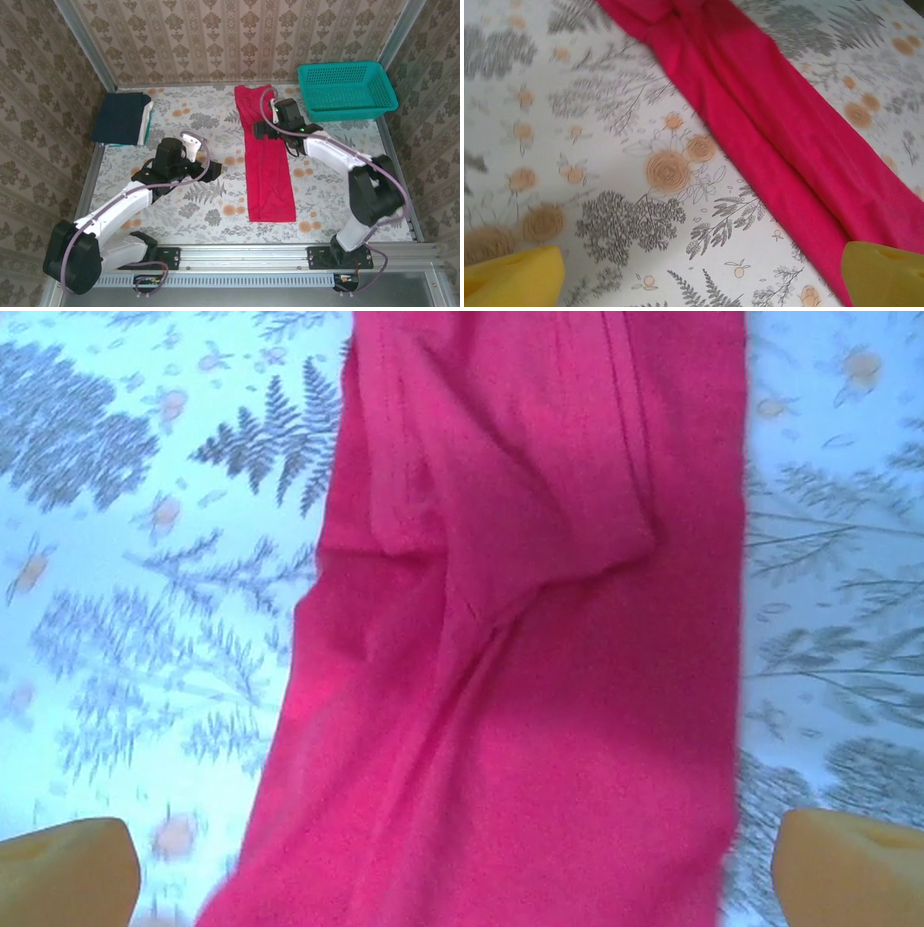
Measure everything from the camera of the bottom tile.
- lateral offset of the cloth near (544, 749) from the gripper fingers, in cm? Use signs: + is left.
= -3.0
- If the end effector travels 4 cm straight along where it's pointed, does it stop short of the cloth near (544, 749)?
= yes
